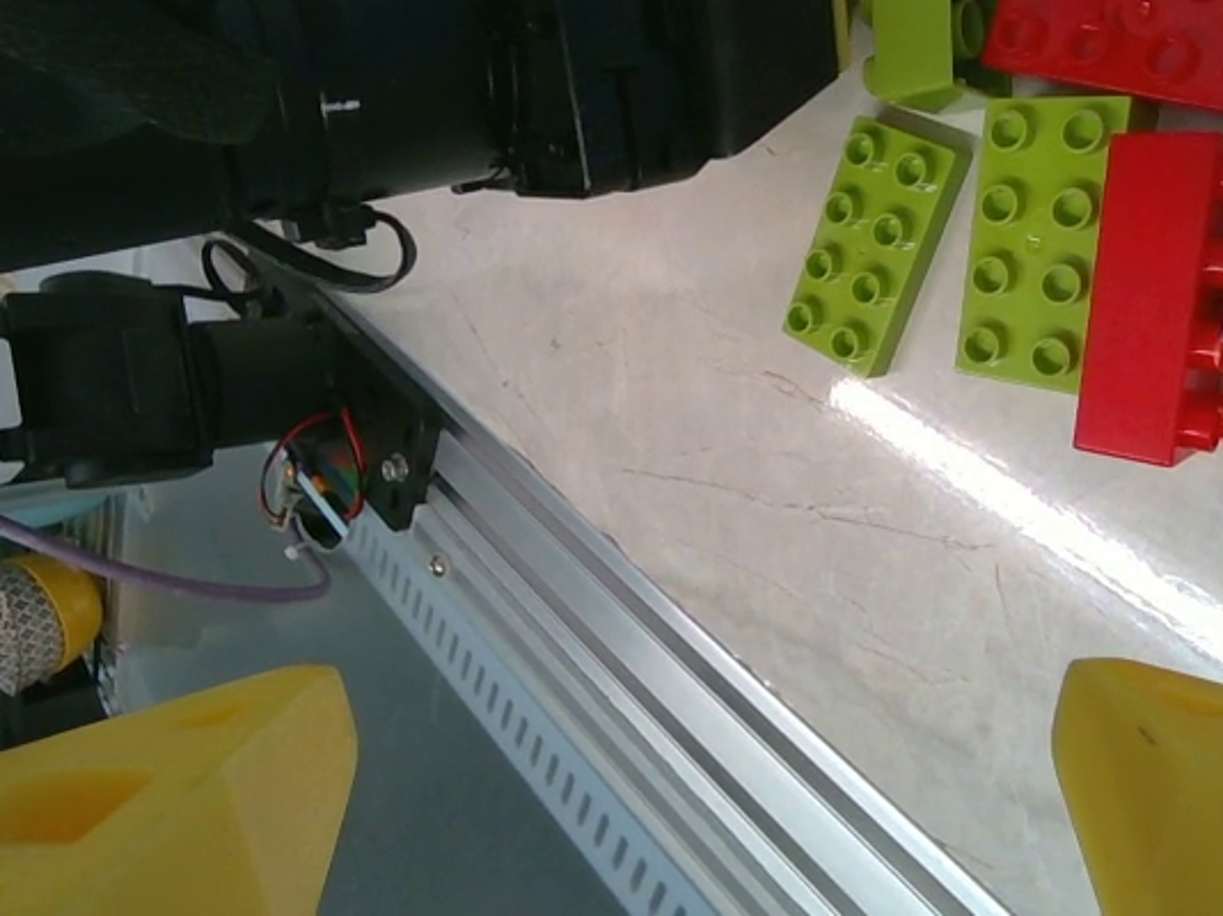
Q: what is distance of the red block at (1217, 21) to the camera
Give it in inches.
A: I'd estimate 6.7 inches.
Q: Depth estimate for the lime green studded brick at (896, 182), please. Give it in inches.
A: Its depth is about 8.9 inches.
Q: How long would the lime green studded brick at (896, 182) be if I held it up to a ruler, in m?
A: Maybe 0.060 meters.
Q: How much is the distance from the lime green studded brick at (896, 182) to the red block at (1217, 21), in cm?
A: Approximately 7.6 centimeters.
